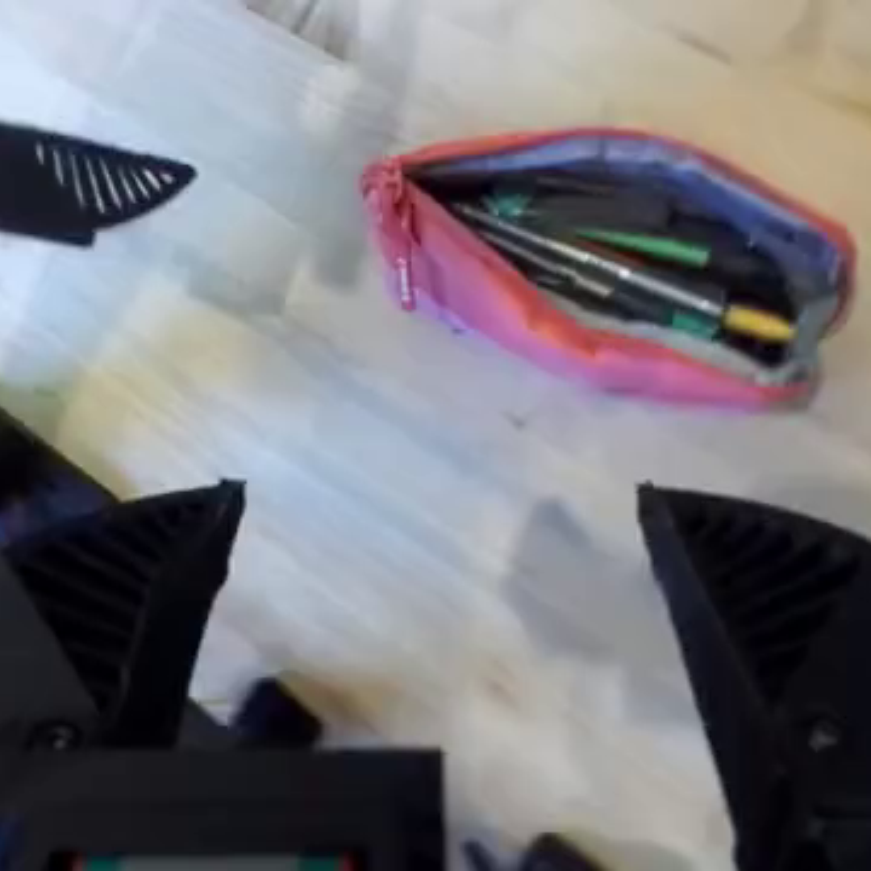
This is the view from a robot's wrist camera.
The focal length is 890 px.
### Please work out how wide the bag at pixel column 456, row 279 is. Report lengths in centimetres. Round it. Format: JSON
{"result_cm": 10}

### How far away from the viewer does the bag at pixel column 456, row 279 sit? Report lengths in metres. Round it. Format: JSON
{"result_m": 0.41}

